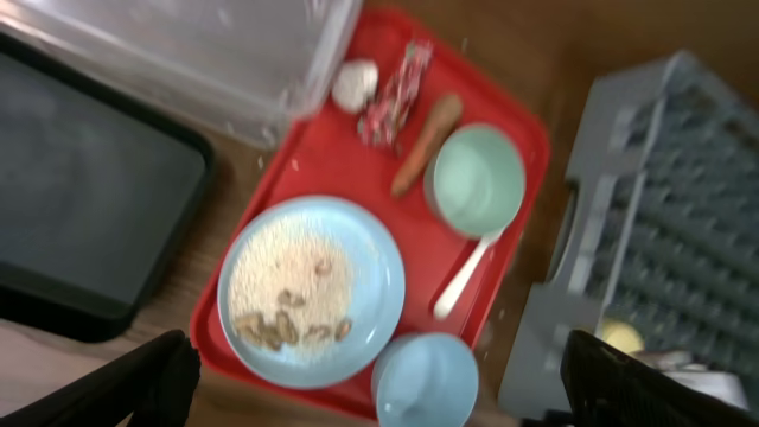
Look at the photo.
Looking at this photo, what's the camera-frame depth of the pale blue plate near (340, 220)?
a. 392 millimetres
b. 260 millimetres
a
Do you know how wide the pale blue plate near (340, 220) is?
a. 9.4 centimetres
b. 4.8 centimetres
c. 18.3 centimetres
c
